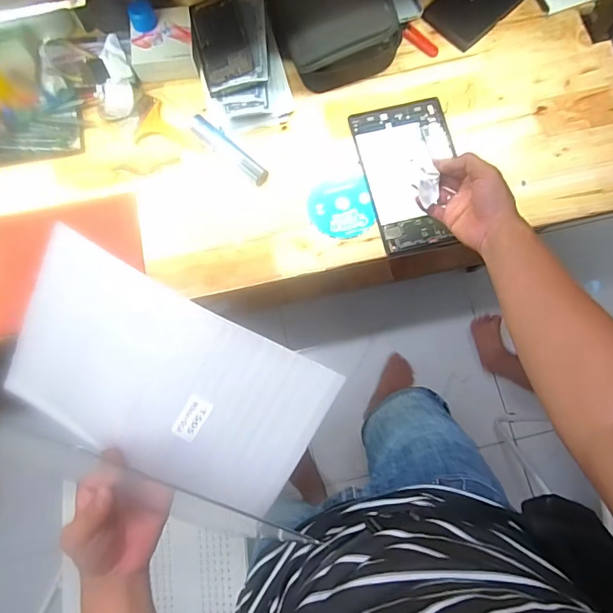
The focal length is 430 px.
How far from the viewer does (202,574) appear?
33.54 inches

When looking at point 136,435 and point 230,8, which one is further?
point 230,8

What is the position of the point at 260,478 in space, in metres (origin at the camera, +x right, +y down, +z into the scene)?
(-0.041, 0.149, 0.374)

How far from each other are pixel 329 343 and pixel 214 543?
24.58 inches

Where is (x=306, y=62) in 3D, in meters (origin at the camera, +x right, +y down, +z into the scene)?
(-0.001, -0.369, 0.648)

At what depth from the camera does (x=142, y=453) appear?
36.1cm

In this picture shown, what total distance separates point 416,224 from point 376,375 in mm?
711

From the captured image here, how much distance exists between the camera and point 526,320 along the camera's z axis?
42.1cm

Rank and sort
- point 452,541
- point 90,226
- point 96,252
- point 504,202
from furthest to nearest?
point 90,226 > point 504,202 > point 452,541 > point 96,252

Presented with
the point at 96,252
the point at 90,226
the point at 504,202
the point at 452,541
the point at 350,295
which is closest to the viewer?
the point at 96,252

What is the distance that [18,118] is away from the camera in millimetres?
652

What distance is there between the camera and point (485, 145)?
708mm

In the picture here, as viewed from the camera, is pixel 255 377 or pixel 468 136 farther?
pixel 468 136

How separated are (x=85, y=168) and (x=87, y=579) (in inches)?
23.41

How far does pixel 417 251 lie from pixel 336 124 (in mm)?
247

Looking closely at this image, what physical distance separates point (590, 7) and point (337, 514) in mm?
893

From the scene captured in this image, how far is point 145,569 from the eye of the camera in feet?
1.248

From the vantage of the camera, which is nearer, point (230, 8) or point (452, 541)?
point (452, 541)

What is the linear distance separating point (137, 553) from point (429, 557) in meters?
0.248

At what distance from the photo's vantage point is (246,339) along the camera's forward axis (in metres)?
0.342

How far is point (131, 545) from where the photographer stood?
0.373 meters

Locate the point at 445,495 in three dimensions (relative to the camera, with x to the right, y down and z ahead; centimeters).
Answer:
(15.3, 20.9, 48.8)

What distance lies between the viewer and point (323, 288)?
1252 millimetres
